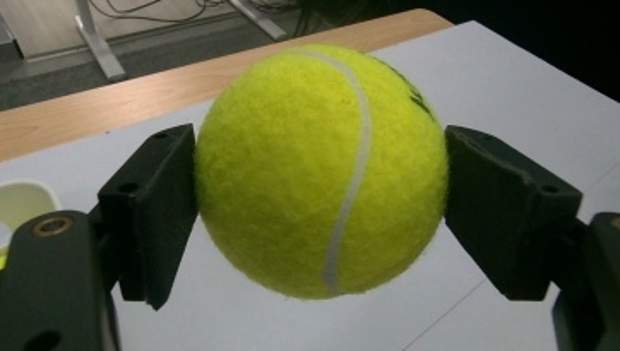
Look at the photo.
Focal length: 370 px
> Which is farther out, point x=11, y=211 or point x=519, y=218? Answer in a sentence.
That would be point x=11, y=211.
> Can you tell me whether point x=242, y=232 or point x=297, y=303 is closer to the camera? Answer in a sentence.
Point x=242, y=232 is nearer.
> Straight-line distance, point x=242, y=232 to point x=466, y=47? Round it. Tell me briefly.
Estimated: 60cm.
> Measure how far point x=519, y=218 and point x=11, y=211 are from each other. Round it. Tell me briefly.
~23cm
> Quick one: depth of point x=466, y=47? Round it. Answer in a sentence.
That's 58cm.
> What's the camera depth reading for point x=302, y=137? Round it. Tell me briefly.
Roughly 7cm.
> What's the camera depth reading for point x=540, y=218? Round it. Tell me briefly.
Roughly 7cm from the viewpoint.
